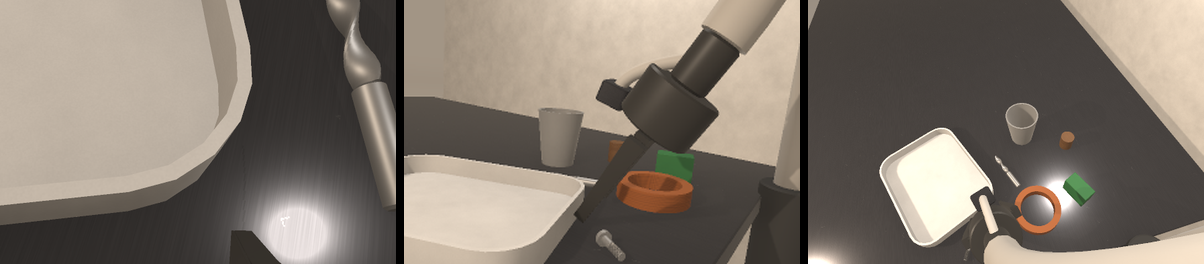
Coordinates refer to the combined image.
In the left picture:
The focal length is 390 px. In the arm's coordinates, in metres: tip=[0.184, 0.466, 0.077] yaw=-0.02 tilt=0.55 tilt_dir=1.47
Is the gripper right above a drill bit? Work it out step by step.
Drill bit: at (365, 86)
Spot straight below the gripper: (114, 253)
Gap right in the image ≈ 0.087 m
Gap up in the image ≈ 0.059 m
Image right, in the arm's axes = (cos(yaw), sin(yaw)) = (cos(-0.02), sin(-0.02)) = (1.000, -0.020)
Image up, in the arm's axes = (-sin(yaw), cos(yaw)) = (0.020, 1.000)
Move = gap right × image right + gap up × image up = 0.087 × (1.000, -0.020) + 0.059 × (0.020, 1.000) = (0.088, 0.057) m
Goal = tip + move = (0.184, 0.466) + (0.088, 0.057) = (0.272, 0.523) m
Length of the move = √(0.088² + 0.057²) = 0.105 m
Lined up (within 0.02 m)? 0.105 ≥ 0.02, so no
